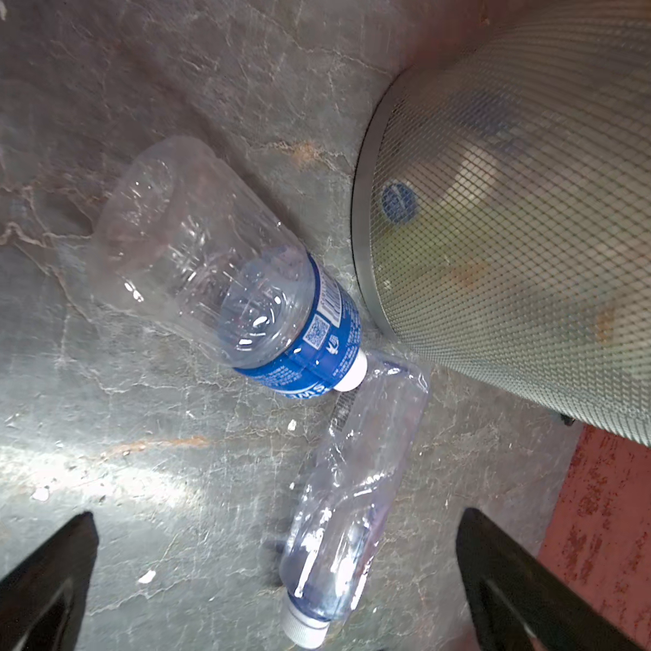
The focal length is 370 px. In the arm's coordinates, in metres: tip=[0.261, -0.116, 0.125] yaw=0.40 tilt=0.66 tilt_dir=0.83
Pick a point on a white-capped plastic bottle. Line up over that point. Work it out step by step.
White-capped plastic bottle: pixel (365, 446)
Where the gripper would land: (148, 388)
Offset right in the picture ~ 0.117 m
Offset up in the picture ~ -0.049 m
Picture right, in the arm's axes = (cos(yaw), sin(yaw)) = (cos(0.40), sin(0.40)) = (0.921, 0.389)
Picture up, in the arm's axes = (-sin(yaw), cos(yaw)) = (-0.389, 0.921)
Move = offset right * picture right + offset up * picture up = 0.117 * (0.921, 0.389) + (-0.049) * (-0.389, 0.921) = (0.127, 0.000) m
Goal = tip + move = (0.261, -0.116) + (0.127, 0.000) = (0.388, -0.116) m
Length of the move = sqrt(0.127**2 + 0.000**2) = 0.127 m
Lined up to begin with (within 0.02 m)? 0.127 >= 0.02, so no
